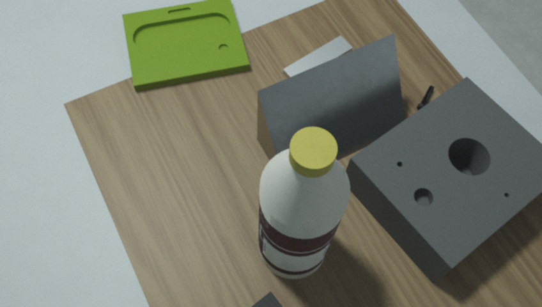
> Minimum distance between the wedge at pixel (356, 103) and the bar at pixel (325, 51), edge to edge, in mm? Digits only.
41
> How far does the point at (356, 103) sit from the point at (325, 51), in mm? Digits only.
105
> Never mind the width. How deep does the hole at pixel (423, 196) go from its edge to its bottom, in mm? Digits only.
12
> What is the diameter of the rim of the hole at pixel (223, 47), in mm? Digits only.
11
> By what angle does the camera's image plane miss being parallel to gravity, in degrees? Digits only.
62
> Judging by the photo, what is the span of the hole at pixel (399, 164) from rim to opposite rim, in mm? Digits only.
6
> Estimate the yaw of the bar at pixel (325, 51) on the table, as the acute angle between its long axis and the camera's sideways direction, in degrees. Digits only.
37
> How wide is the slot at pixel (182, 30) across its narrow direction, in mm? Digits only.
39
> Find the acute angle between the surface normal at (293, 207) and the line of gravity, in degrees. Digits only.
63
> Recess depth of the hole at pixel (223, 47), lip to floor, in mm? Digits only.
3
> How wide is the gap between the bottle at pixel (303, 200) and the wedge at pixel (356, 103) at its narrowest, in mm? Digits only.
29
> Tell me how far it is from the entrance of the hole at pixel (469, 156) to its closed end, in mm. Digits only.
45
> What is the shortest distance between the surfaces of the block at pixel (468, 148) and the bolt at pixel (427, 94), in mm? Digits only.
10
